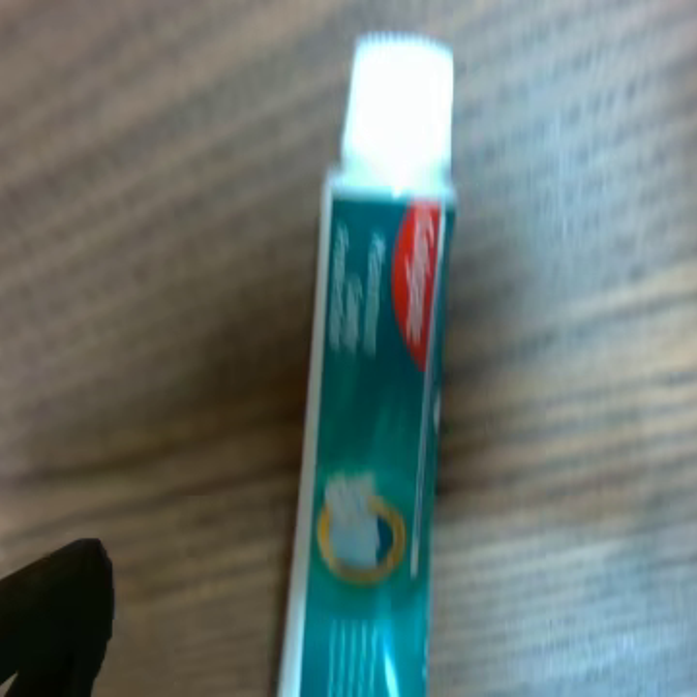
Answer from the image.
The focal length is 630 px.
Measured sideways from the fingers, the position of the toothpaste tube is 0.4 inches left.
For the fingertips to be even with the toothpaste tube, the arm must advance 0.2 inches.
